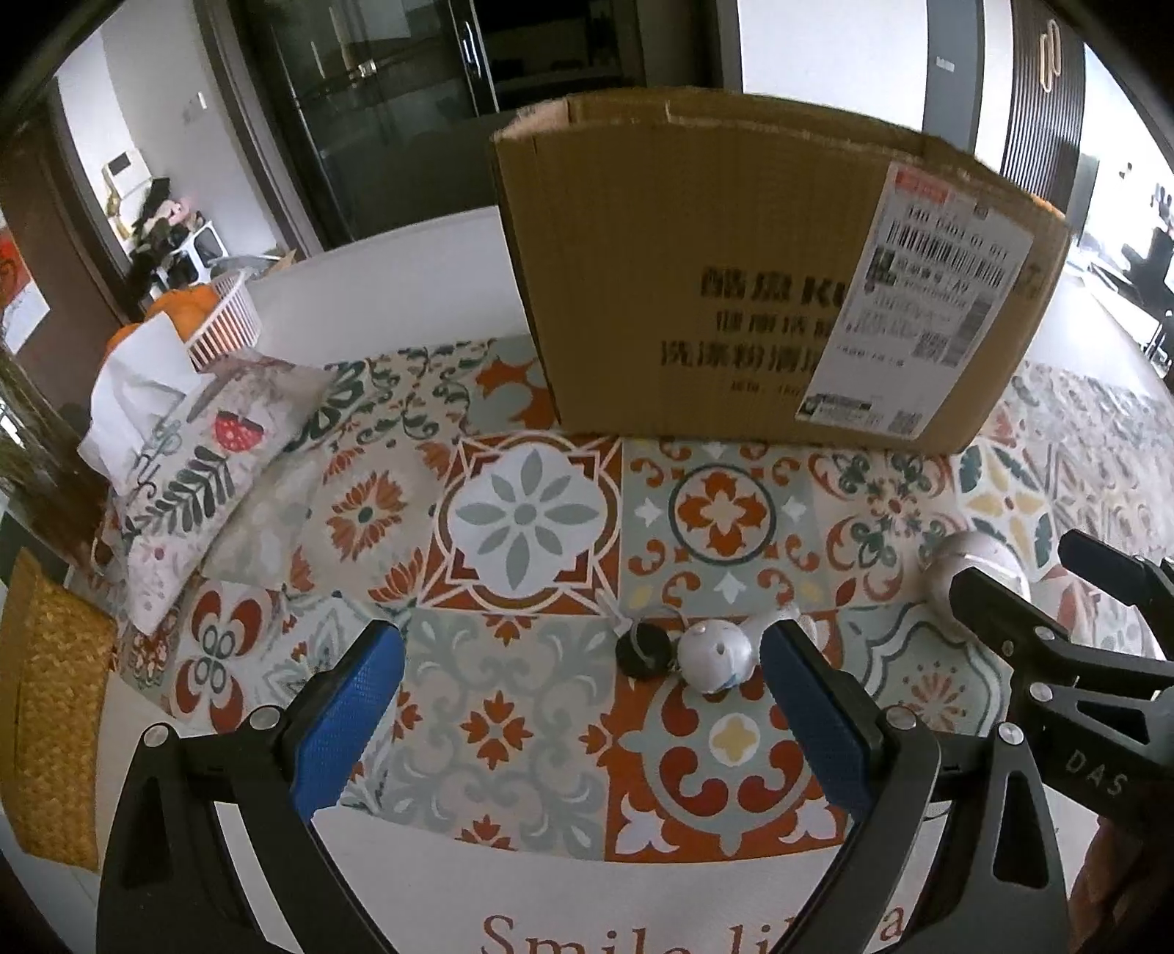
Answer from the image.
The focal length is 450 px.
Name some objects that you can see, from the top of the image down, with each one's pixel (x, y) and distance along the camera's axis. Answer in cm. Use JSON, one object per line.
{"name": "cardboard box", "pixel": [687, 263], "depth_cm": 13.8}
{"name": "white basket", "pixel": [233, 325], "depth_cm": 33.1}
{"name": "white ball", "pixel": [713, 656], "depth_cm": 14.1}

